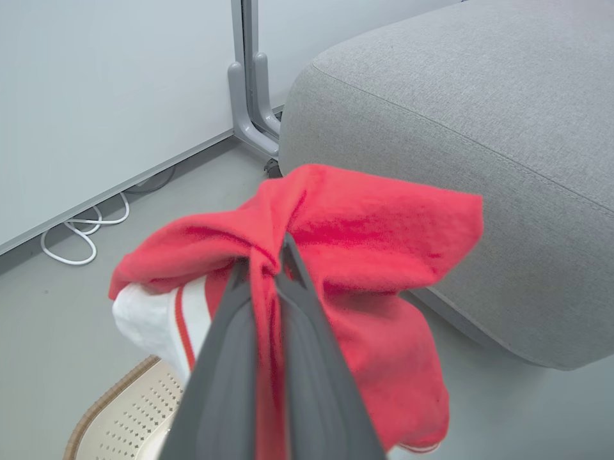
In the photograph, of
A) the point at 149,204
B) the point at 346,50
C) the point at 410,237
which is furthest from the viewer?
the point at 149,204

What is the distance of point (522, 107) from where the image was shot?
0.37m

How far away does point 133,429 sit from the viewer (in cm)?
38.0

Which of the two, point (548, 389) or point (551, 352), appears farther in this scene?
point (548, 389)

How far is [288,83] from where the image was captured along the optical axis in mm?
873

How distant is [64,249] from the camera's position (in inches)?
24.34

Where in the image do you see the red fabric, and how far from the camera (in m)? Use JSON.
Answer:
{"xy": [366, 223], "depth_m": 0.106}

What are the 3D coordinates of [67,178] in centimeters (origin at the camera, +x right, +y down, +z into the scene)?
(-46.6, -10.0, 55.4)

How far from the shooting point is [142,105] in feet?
1.93

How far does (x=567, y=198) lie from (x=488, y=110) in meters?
0.13

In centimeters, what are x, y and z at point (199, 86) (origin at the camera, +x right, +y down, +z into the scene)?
(-23.9, -32.1, 66.1)

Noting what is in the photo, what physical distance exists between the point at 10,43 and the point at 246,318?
0.59m

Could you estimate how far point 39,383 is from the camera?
0.46m

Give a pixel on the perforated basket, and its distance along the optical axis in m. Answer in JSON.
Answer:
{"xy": [123, 421], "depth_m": 0.356}

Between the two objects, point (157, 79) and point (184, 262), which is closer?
point (184, 262)

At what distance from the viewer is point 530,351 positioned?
0.42m

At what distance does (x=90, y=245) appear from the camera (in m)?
0.63

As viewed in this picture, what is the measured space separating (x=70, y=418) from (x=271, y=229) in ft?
1.87

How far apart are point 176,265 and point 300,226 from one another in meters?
0.04
